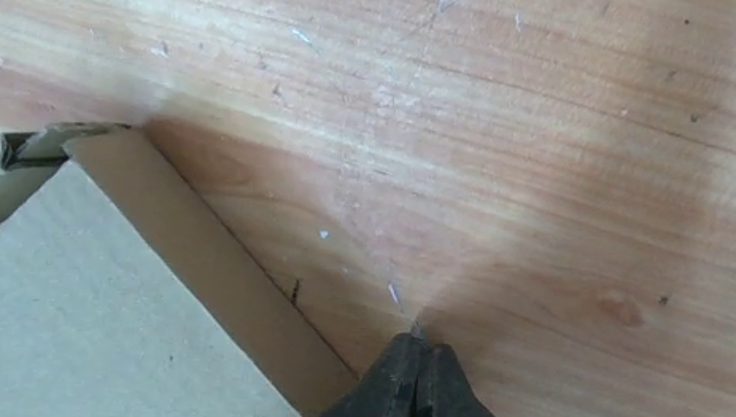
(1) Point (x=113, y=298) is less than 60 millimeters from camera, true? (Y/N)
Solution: N
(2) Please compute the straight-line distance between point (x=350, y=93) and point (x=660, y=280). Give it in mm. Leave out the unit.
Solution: 70
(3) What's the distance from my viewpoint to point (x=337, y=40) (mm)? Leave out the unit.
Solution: 133
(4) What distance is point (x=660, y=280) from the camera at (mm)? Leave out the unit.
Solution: 124
